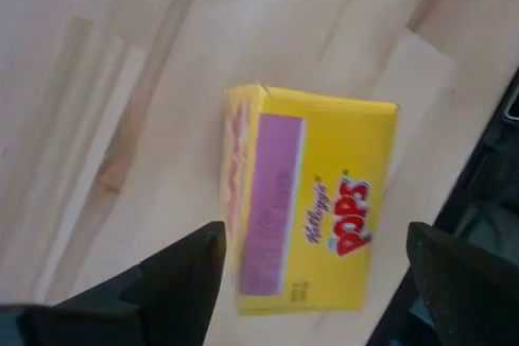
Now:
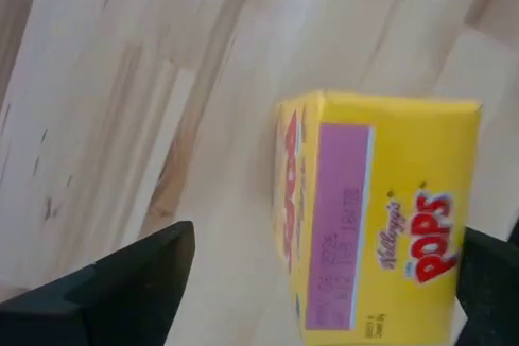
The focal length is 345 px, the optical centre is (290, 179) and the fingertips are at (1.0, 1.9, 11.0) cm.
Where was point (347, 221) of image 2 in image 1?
[279, 201]
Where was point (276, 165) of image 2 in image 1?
[224, 146]
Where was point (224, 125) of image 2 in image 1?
[175, 105]
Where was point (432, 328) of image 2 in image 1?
[349, 295]
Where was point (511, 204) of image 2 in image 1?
[439, 191]
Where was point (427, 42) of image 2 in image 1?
[371, 44]
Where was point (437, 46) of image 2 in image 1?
[381, 47]
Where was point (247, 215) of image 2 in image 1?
[195, 193]
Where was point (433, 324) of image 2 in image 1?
[350, 291]
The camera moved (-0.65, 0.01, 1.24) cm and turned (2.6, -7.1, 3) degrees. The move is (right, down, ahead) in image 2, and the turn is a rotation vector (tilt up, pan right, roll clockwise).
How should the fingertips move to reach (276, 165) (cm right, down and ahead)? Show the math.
Match in image 1: (224, 146)
Lens distortion: small
Corrected for the turn = (224, 146) rotated by (-2.6, 7.1, -3) degrees = (266, 164)
Parallax in x = 266 - 276 = -10 px
Pixels from centre = 266 - 290 = -24 px
Depth = (focal length · move right - pixels from centre · move ahead) / parallax = (345 · (-0.65) - (-24) · 1.24) / (-10) = (-224.25 - (-29.76)) / (-10) = -194.49 / (-10) = 19.4 cm
Right of the camera = (x - centre x) · depth / focal length = (276 - 290) · 19.4 / 345 = -0.8 cm
Down from the camera = (y - centre y) · depth / focal length = (165 - 179) · 19.4 / 345 = -0.8 cm
Offset = (right, down, depth) - fingertips = (-0.8, -0.8, 19.4) - (1.0, 1.9, 11.0) = (-1.8, -2.7, 8.4) cm
Between the fingers? no
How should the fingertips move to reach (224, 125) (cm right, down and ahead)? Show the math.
Match in image 1: (175, 105)
Lens distortion: small
Corrected for the turn = (175, 105) rotated by (-2.6, 7.1, -3) degrees = (218, 128)
Parallax in x = 218 - 224 = -6 px, too small to triangulate
Depth by eye ≈ 19.9 cm
Right of the camera = (x - centre x) · depth / focal length = (224 - 290) · 19.9 / 345 = -3.8 cm
Down from the camera = (y - centre y) · depth / focal length = (125 - 179) · 19.9 / 345 = -3.1 cm
Offset = (right, down, depth) - fingertips = (-3.8, -3.1, 19.9) - (1.0, 1.9, 11.0) = (-4.8, -5.0, 8.9) cm
Between the fingers? no
